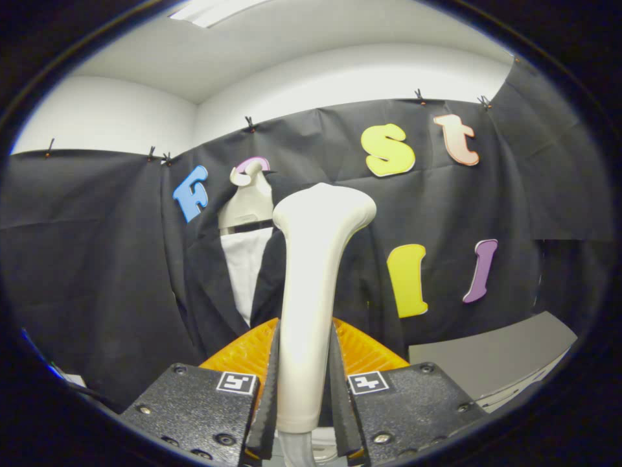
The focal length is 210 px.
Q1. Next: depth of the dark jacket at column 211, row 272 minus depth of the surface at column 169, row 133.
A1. Approx. -94.1 cm

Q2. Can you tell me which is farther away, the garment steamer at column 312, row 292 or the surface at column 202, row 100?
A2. The surface at column 202, row 100

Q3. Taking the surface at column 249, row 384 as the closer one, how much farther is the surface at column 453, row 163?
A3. Approx. 55.4 cm

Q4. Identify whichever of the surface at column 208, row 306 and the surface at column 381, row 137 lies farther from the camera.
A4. The surface at column 381, row 137

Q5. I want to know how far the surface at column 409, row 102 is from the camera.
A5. Approx. 65.6 cm

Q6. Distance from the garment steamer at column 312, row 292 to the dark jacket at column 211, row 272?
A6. Approx. 28.8 cm

